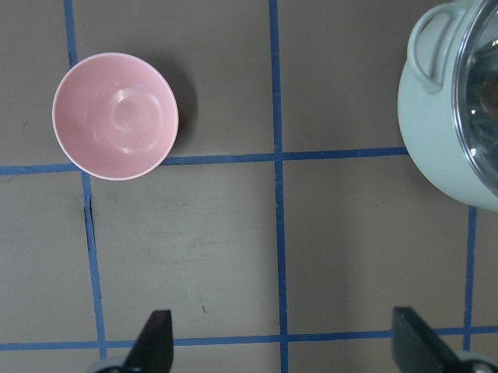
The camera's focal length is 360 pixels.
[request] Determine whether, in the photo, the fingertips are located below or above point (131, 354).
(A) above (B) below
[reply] A
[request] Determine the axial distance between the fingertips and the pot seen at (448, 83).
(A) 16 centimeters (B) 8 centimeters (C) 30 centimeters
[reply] A
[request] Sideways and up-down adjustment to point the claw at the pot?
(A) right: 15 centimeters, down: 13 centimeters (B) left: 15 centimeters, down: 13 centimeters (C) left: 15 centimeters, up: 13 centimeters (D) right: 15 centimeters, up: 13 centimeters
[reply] D
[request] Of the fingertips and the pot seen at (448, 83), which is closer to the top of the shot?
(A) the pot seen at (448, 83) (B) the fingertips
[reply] A
